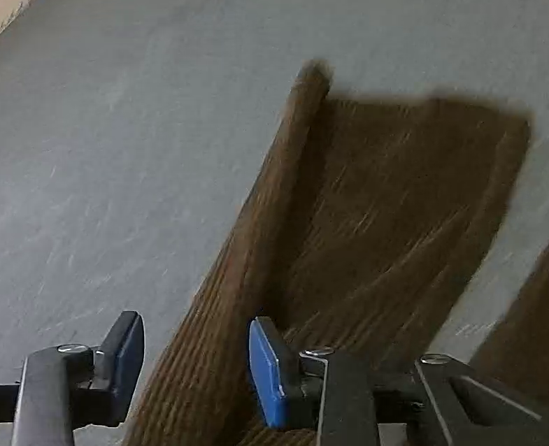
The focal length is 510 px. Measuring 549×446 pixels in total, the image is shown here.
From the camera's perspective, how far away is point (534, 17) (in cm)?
37.2

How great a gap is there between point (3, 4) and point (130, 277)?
0.996m

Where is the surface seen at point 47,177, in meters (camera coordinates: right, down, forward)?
(-0.263, -0.052, 0.568)

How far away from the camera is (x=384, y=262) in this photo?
320mm

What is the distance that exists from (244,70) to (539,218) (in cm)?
32.5

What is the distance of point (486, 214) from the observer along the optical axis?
1.001 ft

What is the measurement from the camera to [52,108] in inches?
26.35

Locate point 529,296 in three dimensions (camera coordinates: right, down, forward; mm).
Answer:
(140, 40, 259)

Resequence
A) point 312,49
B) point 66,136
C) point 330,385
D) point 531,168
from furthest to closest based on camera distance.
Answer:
point 66,136 > point 312,49 > point 531,168 > point 330,385

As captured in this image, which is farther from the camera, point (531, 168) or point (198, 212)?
point (198, 212)

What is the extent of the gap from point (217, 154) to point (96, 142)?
186 mm

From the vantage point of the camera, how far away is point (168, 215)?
1.437ft

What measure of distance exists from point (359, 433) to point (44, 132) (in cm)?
66.6

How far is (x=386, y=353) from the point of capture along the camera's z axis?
0.946 feet

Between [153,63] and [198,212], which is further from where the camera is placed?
[153,63]

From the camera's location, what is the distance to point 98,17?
0.789 m

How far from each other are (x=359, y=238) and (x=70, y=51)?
631 millimetres

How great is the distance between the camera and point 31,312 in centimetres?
44.9

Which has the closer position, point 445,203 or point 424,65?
point 445,203

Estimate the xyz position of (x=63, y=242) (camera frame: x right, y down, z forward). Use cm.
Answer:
(-20.6, 2.1, 48.3)

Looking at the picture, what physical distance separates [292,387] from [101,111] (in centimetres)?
56.8

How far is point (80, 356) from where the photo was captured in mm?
95

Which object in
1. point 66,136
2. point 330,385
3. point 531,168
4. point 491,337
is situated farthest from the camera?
point 66,136
